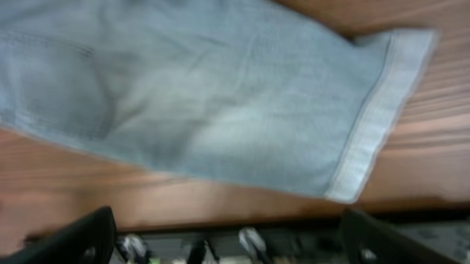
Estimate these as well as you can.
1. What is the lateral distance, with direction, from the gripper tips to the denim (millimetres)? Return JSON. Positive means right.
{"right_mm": -22}
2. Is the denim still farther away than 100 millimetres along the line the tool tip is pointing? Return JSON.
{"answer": true}
